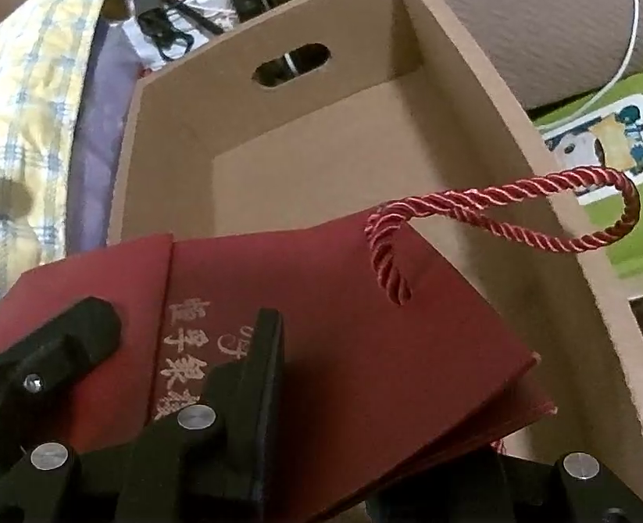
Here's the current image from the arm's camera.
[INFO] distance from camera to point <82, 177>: 277 mm
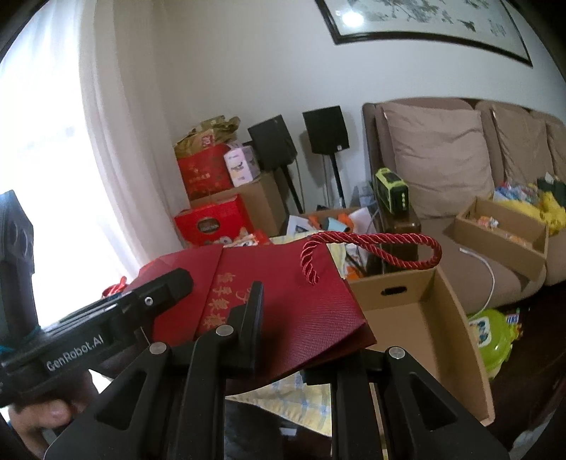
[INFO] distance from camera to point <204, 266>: 171 mm
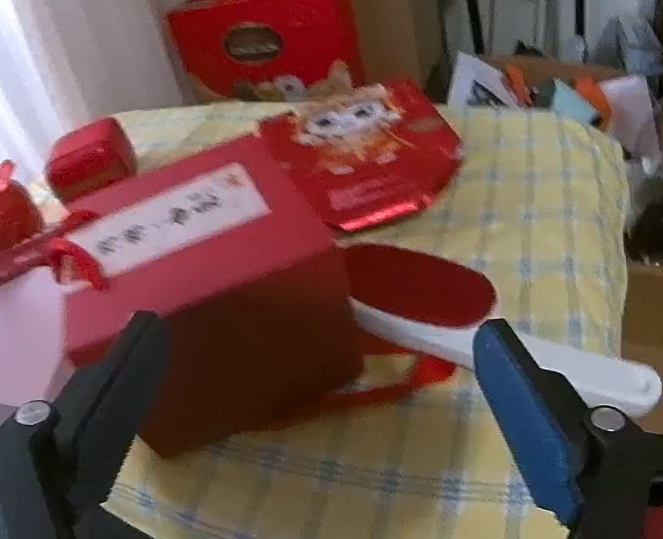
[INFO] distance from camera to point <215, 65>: 783 mm
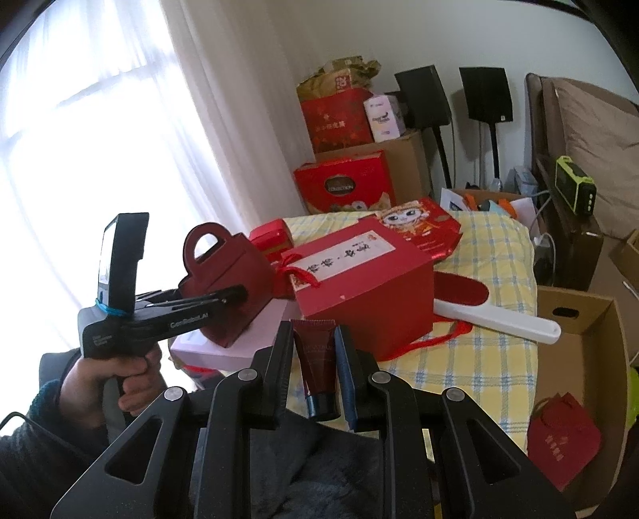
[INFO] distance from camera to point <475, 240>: 330 mm
